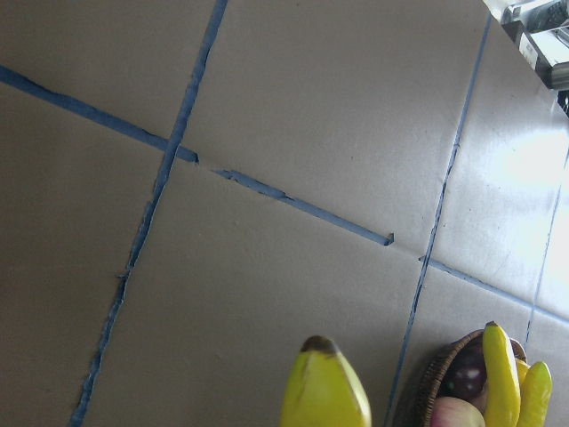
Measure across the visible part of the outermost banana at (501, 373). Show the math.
True size ≈ 3.9 cm
Endpoints: (487, 374), (517, 373)
Size in pixels = √((517 − 487)² + (374 − 373)²) = 30 px
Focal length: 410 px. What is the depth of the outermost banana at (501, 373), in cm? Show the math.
Depth = focal length × true size ÷ size in pixels = 410 × 3.9 ÷ 30 = 53.3 cm
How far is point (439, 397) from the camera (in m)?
0.580
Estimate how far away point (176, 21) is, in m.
0.336
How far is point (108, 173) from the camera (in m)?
0.313
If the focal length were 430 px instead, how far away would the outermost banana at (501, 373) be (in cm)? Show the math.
Depth = focal length × true size ÷ size in pixels = 430 × 3.9 ÷ 30 = 55.9 cm
